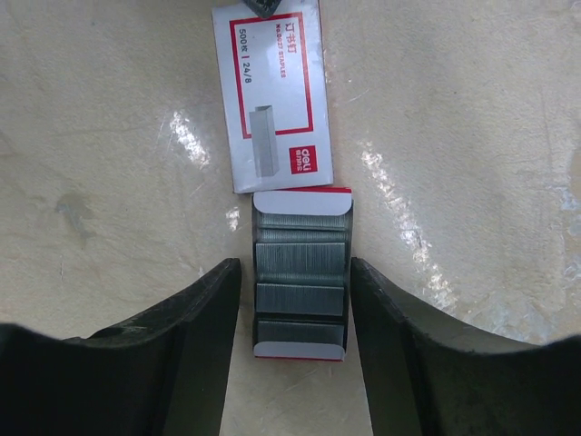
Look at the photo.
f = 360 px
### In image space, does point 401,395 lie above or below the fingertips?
below

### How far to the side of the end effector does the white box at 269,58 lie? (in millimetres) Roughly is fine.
left 9 mm

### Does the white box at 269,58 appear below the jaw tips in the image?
no

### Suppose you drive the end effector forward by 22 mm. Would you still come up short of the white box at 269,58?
yes

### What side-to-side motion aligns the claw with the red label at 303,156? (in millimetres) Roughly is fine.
right 4 mm

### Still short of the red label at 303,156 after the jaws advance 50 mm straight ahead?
no

